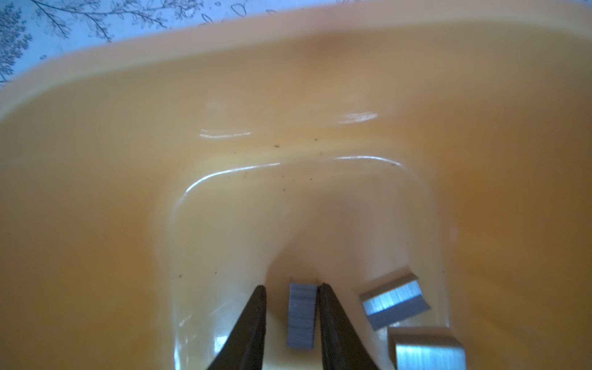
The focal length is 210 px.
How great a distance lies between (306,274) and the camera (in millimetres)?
96

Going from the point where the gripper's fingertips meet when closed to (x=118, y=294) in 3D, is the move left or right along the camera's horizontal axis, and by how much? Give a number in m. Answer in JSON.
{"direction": "left", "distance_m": 0.069}

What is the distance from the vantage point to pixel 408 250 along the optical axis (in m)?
0.092

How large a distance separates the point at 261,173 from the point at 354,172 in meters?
0.043

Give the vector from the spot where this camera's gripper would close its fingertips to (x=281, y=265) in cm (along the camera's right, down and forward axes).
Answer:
(-0.4, -1.3, 0.3)

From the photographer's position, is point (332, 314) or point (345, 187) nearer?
point (332, 314)

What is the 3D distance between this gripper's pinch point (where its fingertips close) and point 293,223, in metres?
0.031

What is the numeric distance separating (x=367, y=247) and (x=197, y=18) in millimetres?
139

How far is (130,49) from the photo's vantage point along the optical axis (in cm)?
11.3

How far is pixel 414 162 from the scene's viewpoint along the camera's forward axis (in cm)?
9.0

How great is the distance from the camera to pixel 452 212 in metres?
0.088

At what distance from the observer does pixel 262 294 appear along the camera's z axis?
0.088 meters

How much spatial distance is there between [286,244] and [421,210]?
62 millimetres

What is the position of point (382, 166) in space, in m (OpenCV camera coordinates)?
(0.040, -0.005, 0.092)

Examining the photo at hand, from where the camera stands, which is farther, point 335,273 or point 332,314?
point 335,273

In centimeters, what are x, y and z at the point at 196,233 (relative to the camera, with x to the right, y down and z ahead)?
(-4.7, 2.5, 10.1)

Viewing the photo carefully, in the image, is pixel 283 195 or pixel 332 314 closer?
pixel 332 314

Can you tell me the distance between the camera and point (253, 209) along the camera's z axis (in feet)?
0.326

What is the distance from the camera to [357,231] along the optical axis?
0.095m

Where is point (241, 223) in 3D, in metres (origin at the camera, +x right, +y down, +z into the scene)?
(-0.024, 0.019, 0.100)

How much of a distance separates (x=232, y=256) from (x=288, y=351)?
48 millimetres

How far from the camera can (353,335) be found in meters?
0.066

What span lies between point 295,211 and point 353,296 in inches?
1.75

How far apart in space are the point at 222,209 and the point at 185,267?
32 mm

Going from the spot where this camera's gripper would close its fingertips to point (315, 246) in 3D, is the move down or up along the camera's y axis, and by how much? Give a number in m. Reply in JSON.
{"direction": "up", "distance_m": 0.022}
